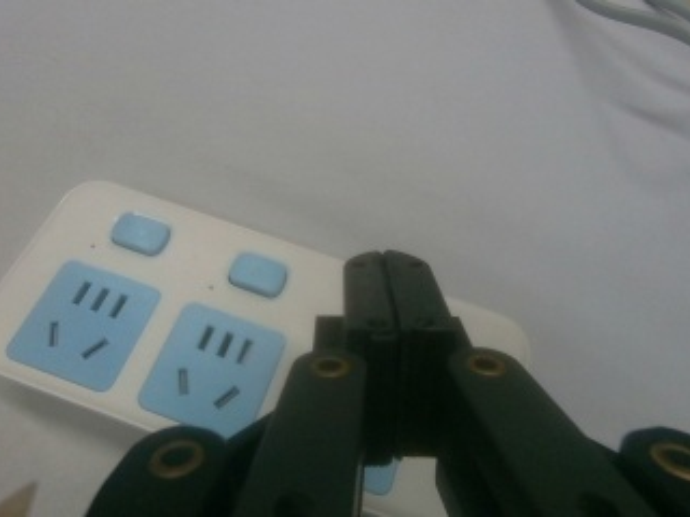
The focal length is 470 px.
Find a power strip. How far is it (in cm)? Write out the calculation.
Pixel: (147, 313)
Endpoints: (122, 421), (191, 212)
Apparent span = sqrt((191 - 122)^2 + (421 - 212)^2) = 220 px
Actual span ≈ 6.9 cm
Depth = focal length * actual span / apparent span = 470 * 6.9 / 220 = 14.7 cm
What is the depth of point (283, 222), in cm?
19.8
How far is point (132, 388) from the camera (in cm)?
13.4
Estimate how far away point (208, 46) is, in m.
0.238
